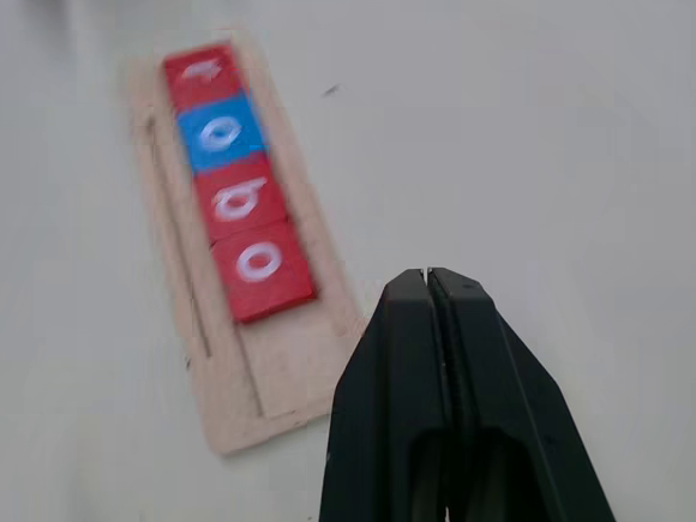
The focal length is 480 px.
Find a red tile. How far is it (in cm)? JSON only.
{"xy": [265, 274], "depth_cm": 18.2}
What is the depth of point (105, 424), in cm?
16.8
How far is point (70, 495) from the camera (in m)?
0.160
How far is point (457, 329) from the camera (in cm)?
7.2
